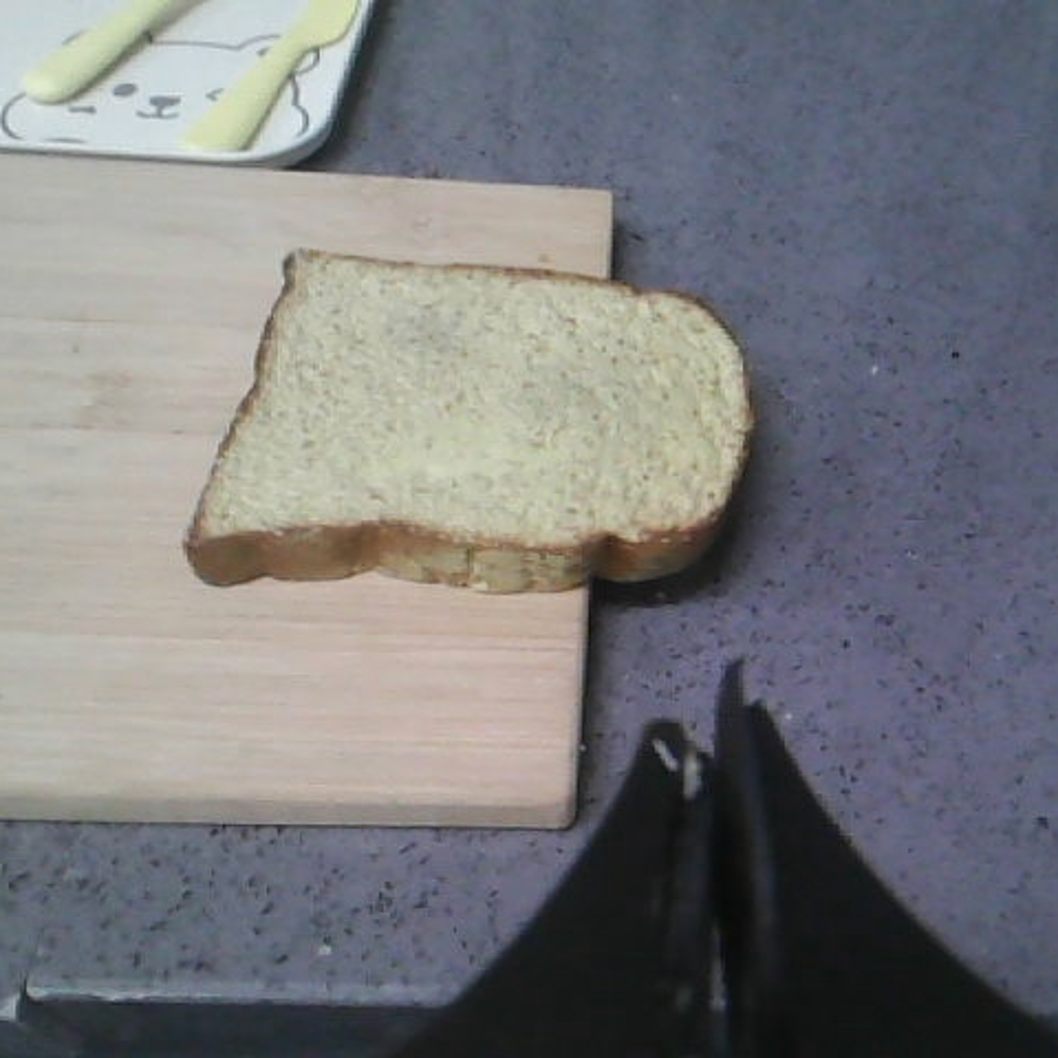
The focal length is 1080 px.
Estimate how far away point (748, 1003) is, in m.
0.08
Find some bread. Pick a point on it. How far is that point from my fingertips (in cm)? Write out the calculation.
Where the fingertips would meet: at (717, 801), depth: about 11.7 cm
Bread: at (455, 424), depth: about 30.1 cm
Forward = object depth - fingertip depth = 30.1 - 11.7 = 18.4 cm
Right of the fingertips: about -6.8 cm
Down from the fingertips: about -5.4 cm
Total distance = sqrt(forward^2 + right^2 + down^2) = sqrt(18.4^2 + (-6.8)^2 + (-5.4)^2) = 20.3 cm
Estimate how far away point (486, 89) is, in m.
0.47
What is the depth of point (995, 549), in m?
0.33
